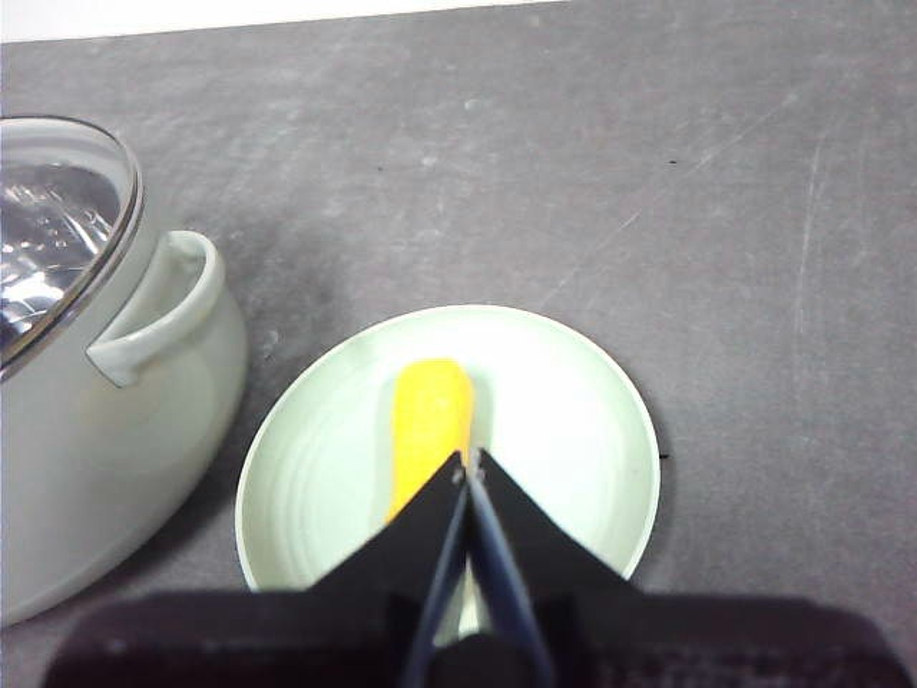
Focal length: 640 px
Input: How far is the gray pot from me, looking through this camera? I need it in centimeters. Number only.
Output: 26.3
